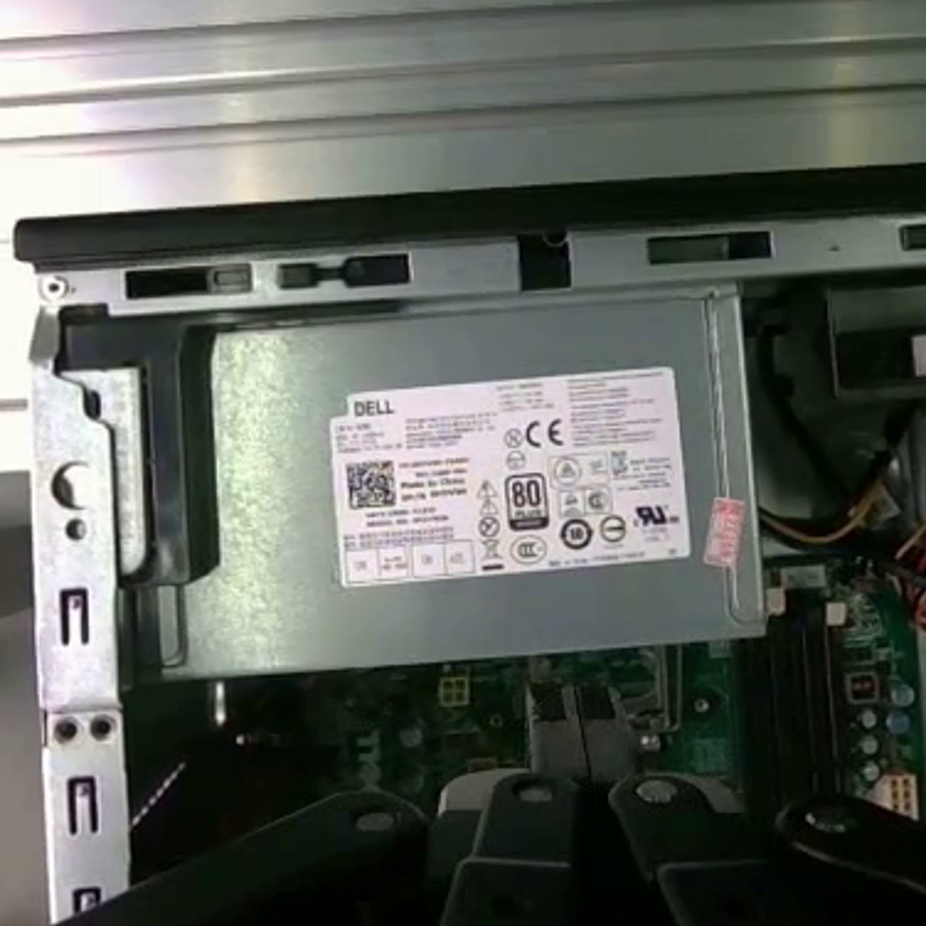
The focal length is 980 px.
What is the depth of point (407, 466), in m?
0.215
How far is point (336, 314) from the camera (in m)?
0.214
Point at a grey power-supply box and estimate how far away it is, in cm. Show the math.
Location: (466, 491)
Opposite edges: (217, 499), (749, 458)
Apparent size = √((749 − 217)² + (499 − 458)²) = 534 px
Physical size ≈ 11.8 cm
Distance from the camera = focal length × physical size / apparent size = 980 × 11.8 / 534 = 21.7 cm
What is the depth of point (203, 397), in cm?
21.3
